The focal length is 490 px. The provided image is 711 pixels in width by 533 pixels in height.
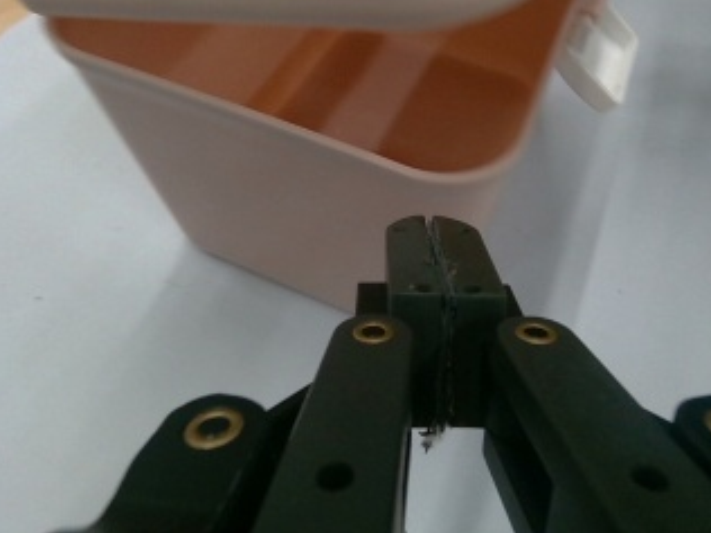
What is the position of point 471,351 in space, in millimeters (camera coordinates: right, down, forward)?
(20, 15, 82)

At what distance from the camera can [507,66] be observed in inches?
12.92

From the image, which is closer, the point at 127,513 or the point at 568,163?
the point at 127,513

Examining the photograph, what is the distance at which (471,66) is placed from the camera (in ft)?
1.098

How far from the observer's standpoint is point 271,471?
0.062 metres

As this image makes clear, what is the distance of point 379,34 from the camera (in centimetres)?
35.2

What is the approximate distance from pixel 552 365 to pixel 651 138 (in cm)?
30.3

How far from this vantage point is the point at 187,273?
0.260 m

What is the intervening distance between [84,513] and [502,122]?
30.0cm

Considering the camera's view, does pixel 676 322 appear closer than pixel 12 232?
Yes

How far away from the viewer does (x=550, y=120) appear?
1.016 ft

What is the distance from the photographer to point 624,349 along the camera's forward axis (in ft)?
0.763

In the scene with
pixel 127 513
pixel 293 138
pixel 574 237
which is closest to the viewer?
pixel 127 513

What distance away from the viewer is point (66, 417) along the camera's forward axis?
226 mm

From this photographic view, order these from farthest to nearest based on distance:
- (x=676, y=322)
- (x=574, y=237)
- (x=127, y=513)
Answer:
(x=574, y=237) > (x=676, y=322) > (x=127, y=513)

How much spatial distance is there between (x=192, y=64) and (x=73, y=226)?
11.3 centimetres

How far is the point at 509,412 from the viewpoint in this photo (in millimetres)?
73

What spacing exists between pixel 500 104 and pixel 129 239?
0.789 feet

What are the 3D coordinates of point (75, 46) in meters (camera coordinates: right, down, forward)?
(-0.092, -0.073, 0.169)

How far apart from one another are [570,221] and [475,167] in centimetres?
6.4

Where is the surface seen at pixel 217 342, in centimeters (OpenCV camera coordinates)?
(-6.6, 3.7, 24.1)

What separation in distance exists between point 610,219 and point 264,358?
20.7 centimetres

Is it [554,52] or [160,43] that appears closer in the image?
[554,52]
